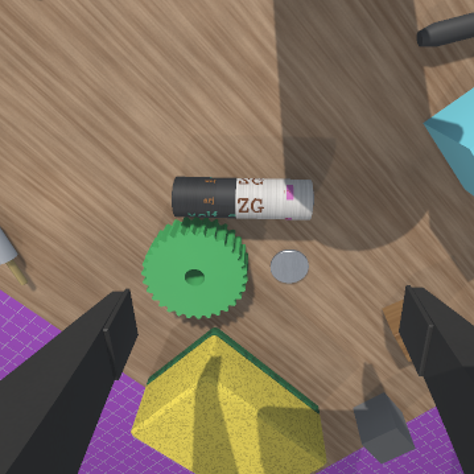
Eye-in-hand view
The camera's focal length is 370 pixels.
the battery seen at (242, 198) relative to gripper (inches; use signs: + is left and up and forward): [0.5, 0.1, 3.0]
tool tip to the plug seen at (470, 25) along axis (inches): 3.4
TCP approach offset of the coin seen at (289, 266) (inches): 3.8
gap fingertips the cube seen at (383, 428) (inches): 7.7
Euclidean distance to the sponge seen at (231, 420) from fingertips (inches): 5.6
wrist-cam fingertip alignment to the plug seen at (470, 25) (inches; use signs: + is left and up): [-3.5, 3.2]
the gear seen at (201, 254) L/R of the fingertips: left
